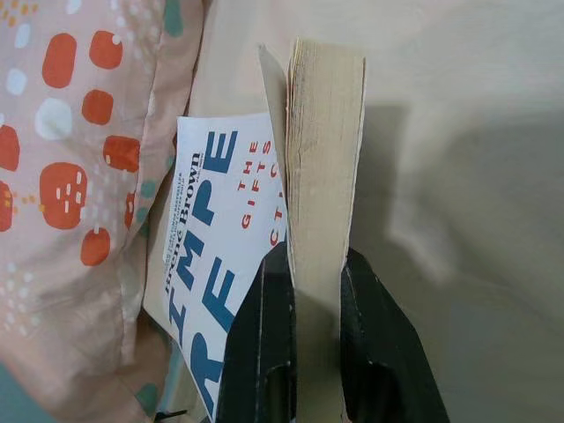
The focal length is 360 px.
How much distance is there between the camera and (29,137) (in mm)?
249

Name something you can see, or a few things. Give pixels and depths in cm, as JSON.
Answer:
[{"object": "page block", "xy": [322, 158], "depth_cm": 8.3}]

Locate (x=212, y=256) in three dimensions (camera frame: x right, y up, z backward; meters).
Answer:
(-0.034, -0.024, -0.178)

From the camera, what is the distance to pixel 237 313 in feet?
0.241

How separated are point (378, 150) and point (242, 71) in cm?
12.8

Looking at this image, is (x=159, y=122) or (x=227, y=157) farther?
(x=159, y=122)

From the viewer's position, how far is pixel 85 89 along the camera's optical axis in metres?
0.247

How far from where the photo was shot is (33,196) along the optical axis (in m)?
0.253

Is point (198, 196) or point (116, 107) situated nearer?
point (198, 196)

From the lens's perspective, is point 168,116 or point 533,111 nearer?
point 533,111

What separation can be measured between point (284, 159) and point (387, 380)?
0.050 metres

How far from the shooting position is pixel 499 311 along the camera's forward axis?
10.3 centimetres

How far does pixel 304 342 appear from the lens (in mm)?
78

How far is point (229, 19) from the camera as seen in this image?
25.6 cm

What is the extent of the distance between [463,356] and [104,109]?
259mm

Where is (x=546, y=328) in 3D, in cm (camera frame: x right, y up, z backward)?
(7.0, -3.2, -9.5)

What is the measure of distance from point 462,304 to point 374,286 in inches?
1.92

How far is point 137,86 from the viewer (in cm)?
26.0
